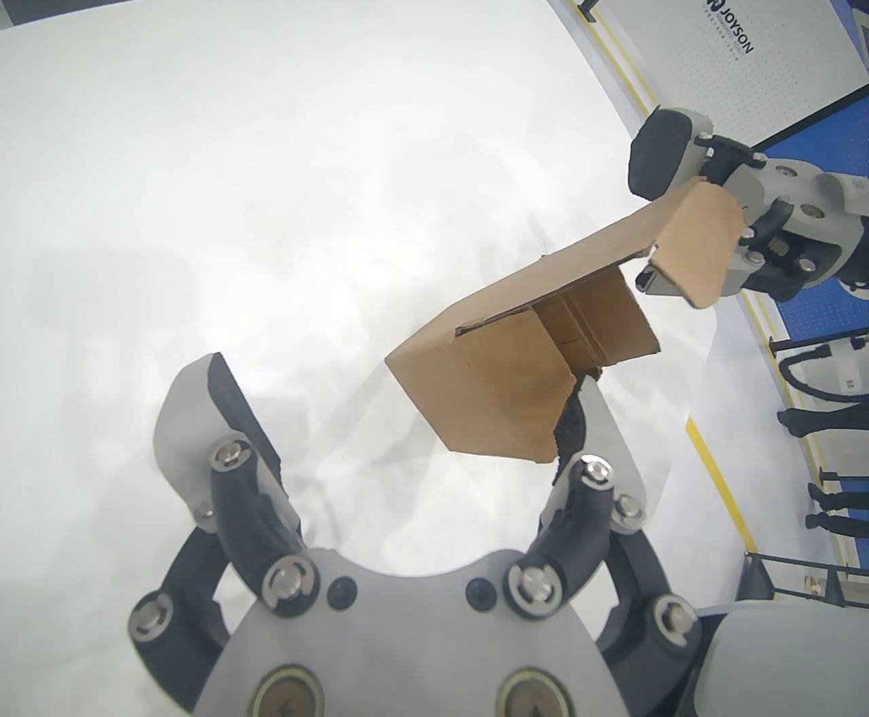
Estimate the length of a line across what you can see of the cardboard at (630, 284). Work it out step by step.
Real size ≈ 17.9 cm
Opposite edges: (435, 431), (738, 205)
Size in pixels = √((738 - 435)² + (431 - 205)²) = 378 px
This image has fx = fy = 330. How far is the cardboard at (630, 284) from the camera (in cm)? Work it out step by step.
Distance = focal length · real size / size in pixels = 330 · 17.9 / 378 = 15.6 cm
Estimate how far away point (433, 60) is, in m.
0.29
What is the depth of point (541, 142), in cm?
35.1
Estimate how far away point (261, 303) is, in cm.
18.0
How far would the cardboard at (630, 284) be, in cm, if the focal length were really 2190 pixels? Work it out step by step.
Distance = focal length · real size / size in pixels = 2190 · 17.9 / 378 = 103.7 cm
